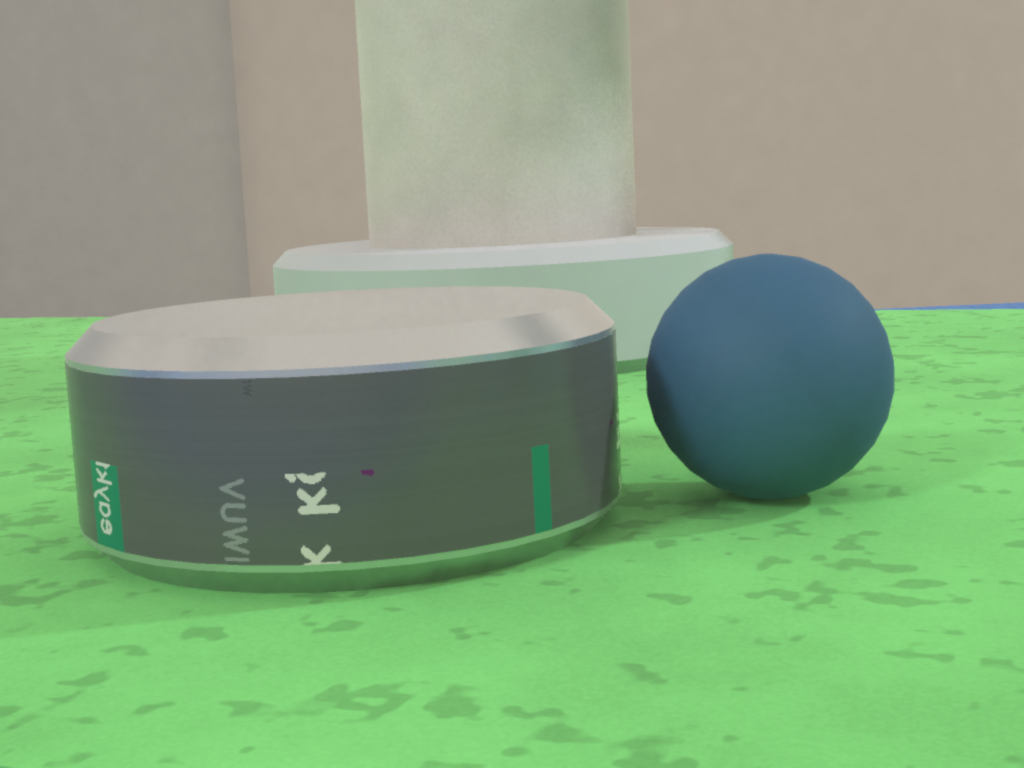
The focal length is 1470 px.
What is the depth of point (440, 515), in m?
0.196
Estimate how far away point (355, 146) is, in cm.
433.3
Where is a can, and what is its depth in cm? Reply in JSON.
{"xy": [344, 435], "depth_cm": 19.1}
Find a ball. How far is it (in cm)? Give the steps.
Position in the image: (770, 376)
Edges: (646, 376), (893, 376)
Size in pixels = 893 - 646 = 247 px
True size ≈ 3.8 cm
Distance from the camera = focal length * true size / size in pixels = 1470 * 3.8 / 247 = 22.6 cm
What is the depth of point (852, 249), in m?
3.489
